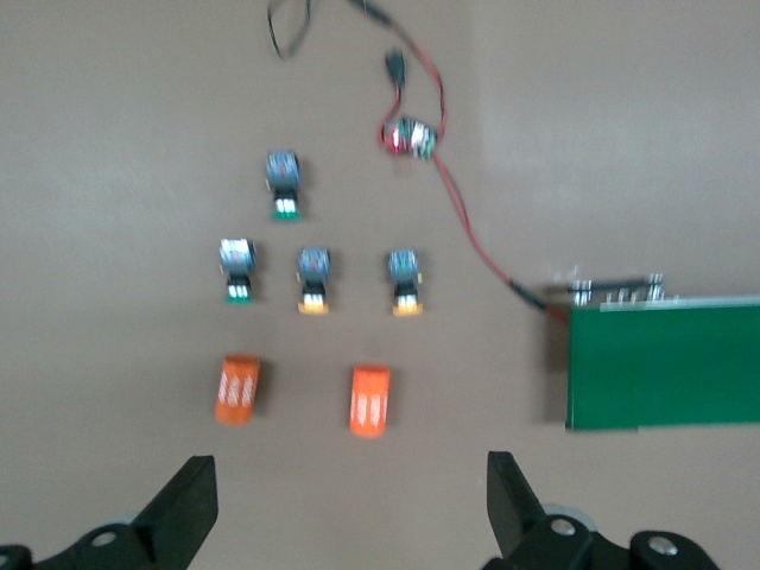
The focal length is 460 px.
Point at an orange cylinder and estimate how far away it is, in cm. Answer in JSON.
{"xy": [239, 380], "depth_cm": 57.7}
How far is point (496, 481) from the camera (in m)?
0.14
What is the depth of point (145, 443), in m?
0.63
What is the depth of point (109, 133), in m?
0.57
